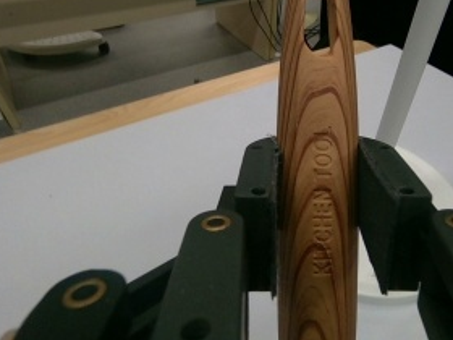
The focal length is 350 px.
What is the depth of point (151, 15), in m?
1.430
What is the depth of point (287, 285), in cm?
9.5
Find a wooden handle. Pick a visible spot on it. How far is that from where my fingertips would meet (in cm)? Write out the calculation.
Where the fingertips would meet: pixel (310, 170), depth: about 11.4 cm
Wooden handle: pixel (316, 109), depth: about 9.5 cm
Forward = object depth - fingertip depth = 9.5 - 11.4 = -1.9 cm
Right of the fingertips: about 0.0 cm
Down from the fingertips: about -1.8 cm
Distance = sqrt(forward^2 + right^2 + down^2) = sqrt((-1.9)^2 + 0.0^2 + (-1.8)^2) = 2.6 cm
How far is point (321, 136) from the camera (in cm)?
9.4
